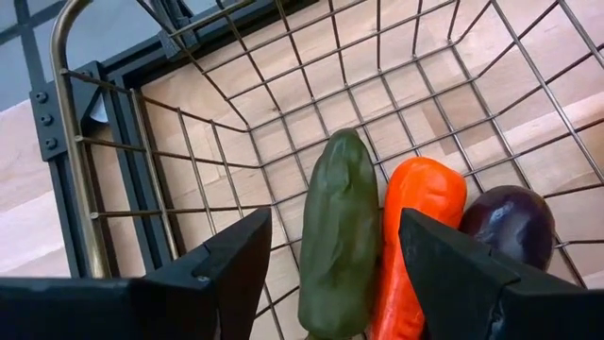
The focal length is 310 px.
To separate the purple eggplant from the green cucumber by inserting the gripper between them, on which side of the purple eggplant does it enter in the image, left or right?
Left
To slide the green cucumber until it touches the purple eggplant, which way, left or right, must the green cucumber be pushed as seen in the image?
Right
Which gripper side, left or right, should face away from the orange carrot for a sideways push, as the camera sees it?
Left
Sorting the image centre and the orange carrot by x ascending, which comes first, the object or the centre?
The centre
